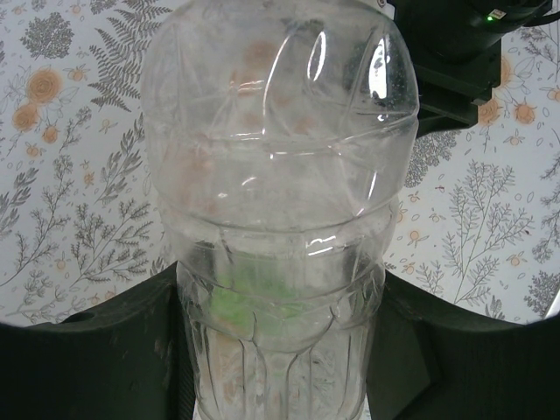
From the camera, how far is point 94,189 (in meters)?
0.370

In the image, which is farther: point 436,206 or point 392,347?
point 436,206

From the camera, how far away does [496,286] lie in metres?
0.325

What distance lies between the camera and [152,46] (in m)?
0.380

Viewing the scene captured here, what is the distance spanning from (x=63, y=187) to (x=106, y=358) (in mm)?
374

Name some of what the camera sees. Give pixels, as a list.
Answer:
- plain bottle [280,201]

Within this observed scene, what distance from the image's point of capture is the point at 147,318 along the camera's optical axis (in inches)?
3.21

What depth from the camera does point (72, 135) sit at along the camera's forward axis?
1.242 ft

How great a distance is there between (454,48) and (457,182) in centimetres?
16.5

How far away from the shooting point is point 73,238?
367 mm

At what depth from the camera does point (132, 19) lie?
387 mm

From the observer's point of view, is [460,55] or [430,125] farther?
[430,125]

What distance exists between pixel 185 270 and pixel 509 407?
92 millimetres

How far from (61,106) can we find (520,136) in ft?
1.603

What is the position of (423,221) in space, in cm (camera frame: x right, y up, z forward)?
(14.5, -1.1, 33.7)

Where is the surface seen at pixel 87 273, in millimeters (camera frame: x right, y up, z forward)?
(-202, -67, 362)

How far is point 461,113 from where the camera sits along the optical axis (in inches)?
9.58

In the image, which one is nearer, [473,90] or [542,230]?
[473,90]
